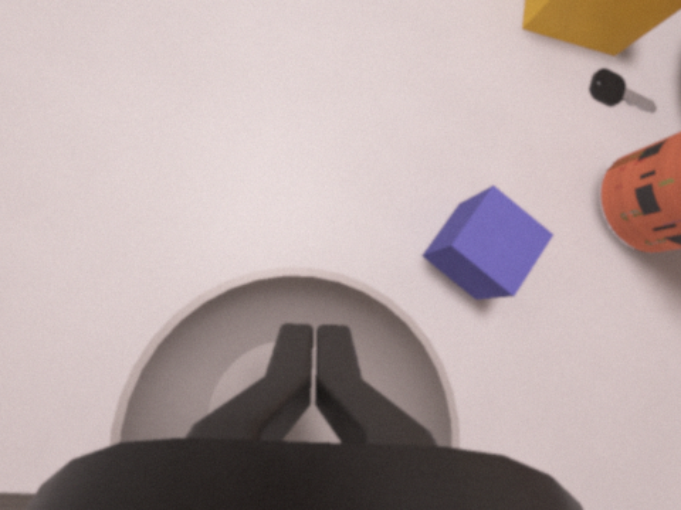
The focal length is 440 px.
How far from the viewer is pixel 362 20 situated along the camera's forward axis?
223 mm

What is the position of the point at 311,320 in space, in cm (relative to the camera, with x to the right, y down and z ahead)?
(-1.2, 2.7, 18.2)

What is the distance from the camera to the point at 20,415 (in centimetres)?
16.4

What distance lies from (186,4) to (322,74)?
0.07 m

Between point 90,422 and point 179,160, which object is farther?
point 179,160

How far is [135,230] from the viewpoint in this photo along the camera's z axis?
0.18 metres

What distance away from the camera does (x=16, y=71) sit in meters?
0.18

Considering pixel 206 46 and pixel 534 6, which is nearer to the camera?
pixel 206 46

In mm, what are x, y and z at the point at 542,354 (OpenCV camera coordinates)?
(97, 48, 217)

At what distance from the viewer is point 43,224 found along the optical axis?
0.577 ft

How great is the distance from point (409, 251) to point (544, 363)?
85mm

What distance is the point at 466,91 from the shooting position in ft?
0.75

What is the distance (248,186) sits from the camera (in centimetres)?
19.7

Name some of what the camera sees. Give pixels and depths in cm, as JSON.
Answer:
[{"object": "key", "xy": [616, 91], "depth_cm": 24.7}, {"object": "block", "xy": [488, 245], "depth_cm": 18.5}, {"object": "bowl", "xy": [241, 344], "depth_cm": 18.0}]

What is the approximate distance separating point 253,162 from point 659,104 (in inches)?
8.96

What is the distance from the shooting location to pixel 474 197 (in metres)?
0.20

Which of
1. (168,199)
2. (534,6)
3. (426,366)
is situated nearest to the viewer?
(426,366)

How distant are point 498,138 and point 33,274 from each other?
223 mm
